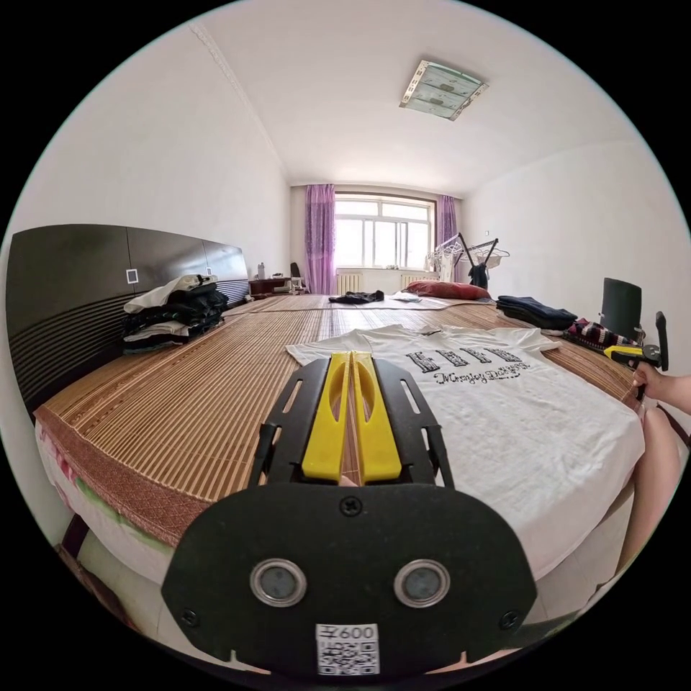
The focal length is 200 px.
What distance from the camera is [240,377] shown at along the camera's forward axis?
44.9 centimetres

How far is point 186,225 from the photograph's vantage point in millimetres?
1161

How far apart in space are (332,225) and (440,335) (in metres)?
4.935

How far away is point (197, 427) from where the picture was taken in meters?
0.275

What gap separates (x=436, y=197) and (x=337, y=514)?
6667 mm

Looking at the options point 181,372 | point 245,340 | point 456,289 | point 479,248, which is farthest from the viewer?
point 479,248

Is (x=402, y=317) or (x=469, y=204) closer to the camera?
(x=402, y=317)

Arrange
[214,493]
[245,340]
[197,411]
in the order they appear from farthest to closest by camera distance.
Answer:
[245,340]
[197,411]
[214,493]

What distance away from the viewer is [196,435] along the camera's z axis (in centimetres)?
25.9

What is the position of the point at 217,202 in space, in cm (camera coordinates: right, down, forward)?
(-141.4, -161.7, 153.6)

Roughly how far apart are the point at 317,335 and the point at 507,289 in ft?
14.399

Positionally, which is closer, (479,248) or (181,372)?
(181,372)

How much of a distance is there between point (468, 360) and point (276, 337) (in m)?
0.667

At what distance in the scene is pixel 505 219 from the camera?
297.4cm

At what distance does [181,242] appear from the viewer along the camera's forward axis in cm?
111.5

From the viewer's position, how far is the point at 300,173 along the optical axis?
350.7 centimetres

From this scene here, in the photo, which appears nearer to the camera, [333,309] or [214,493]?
[214,493]

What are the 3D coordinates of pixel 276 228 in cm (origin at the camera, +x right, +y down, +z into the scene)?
(-148.4, -252.5, 349.7)

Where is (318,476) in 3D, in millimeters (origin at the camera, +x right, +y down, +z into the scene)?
(-11, 43, 64)

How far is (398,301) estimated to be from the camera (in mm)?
1670

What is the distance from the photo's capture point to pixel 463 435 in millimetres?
263

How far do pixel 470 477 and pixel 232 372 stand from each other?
21.14 inches

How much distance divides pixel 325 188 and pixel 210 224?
13.096 feet
